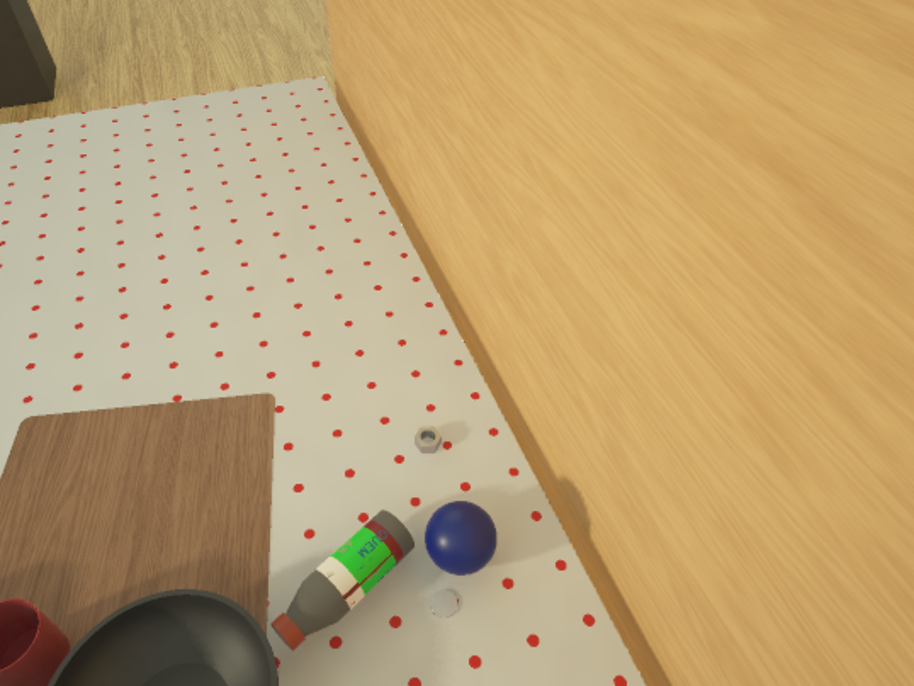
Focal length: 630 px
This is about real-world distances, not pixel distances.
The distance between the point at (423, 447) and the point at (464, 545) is 14.8 cm.
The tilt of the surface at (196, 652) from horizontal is 28°.
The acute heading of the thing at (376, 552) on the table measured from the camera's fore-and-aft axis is 40°.
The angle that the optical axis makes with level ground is 46°.
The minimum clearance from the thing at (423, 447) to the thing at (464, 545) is 8.6 cm.
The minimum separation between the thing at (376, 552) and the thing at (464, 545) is 1.0 cm.
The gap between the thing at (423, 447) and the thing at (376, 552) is 9.4 cm.
